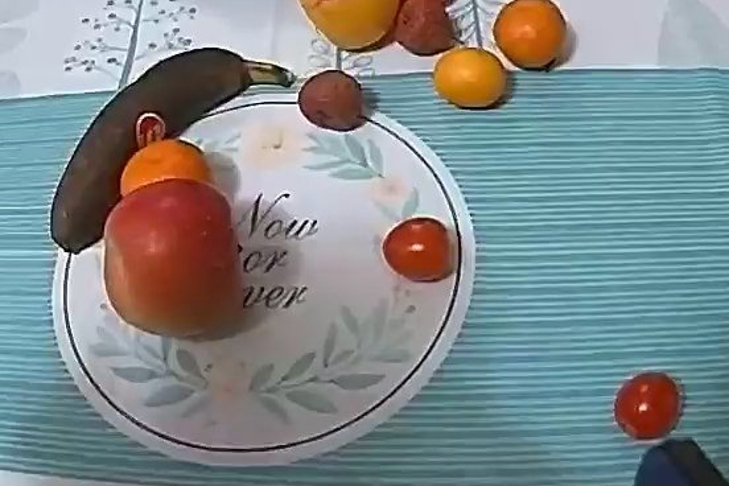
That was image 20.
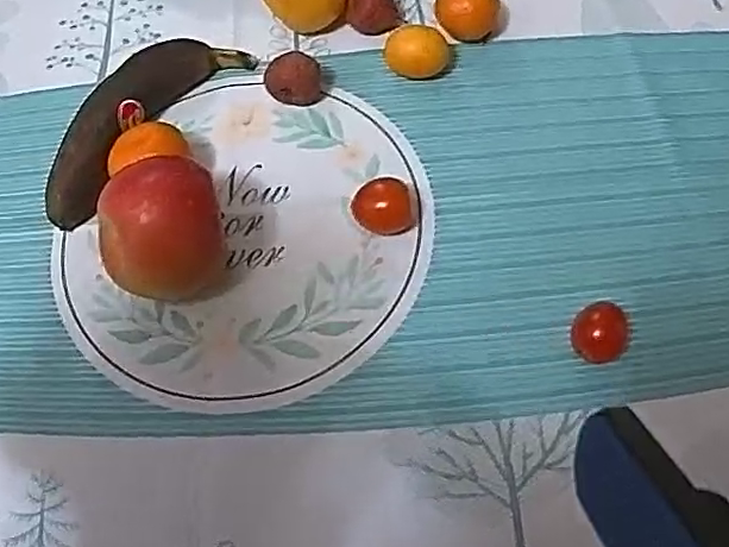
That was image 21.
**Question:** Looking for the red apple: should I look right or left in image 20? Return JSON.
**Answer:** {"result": "left"}

